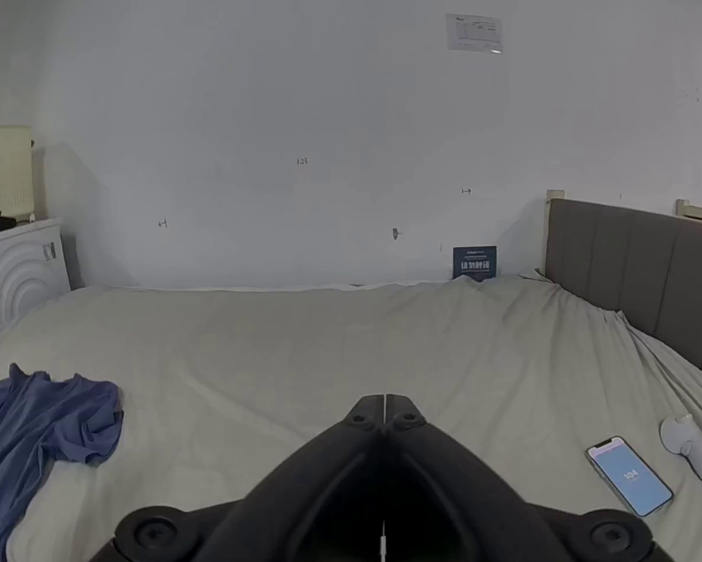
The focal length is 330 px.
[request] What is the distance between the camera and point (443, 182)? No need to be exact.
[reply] Depth: 46 in.
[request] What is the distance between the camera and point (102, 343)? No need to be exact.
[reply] Depth: 29 in.
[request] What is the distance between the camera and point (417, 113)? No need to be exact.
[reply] Depth: 43 in.
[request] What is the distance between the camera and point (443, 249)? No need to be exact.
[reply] Depth: 48 in.
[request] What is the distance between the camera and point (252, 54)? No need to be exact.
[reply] Depth: 42 in.
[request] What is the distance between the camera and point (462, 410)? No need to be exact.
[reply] Depth: 20 in.
